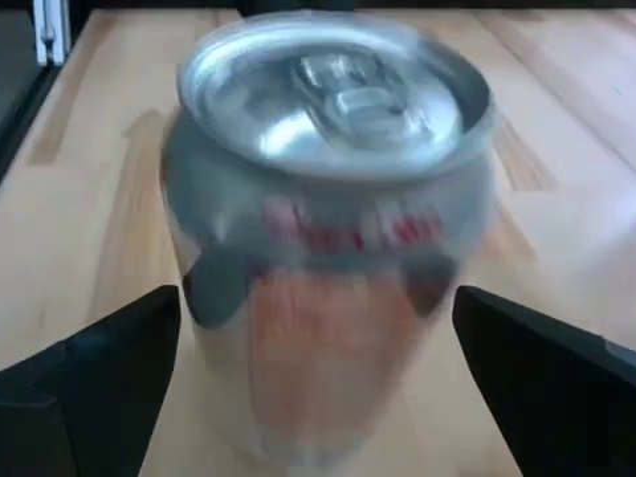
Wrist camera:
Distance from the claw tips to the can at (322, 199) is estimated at two inches.
